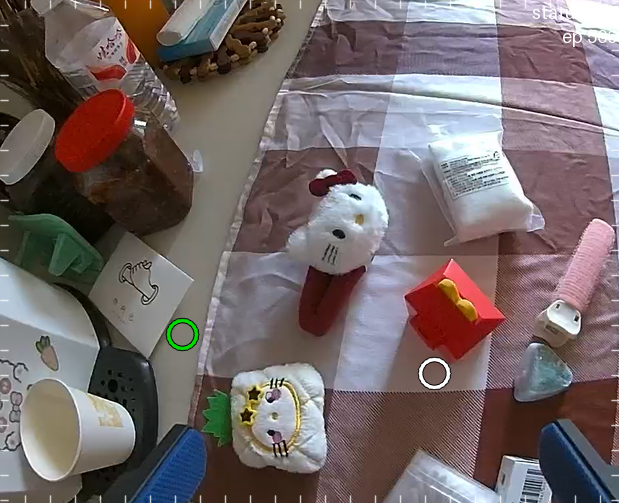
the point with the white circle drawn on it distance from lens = 10.5 inches
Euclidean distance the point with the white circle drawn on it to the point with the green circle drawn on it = 7.9 inches
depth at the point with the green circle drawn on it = 12.7 inches
